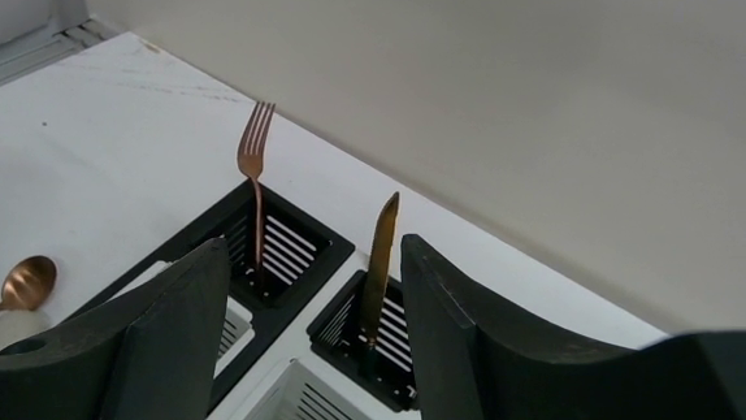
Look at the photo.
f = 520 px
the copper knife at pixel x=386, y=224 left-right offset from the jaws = 4.4cm to the right
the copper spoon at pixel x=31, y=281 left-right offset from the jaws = 25.6cm to the left
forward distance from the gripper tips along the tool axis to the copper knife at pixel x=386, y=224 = 13.1cm
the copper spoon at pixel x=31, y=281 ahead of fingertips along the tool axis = 13.8cm
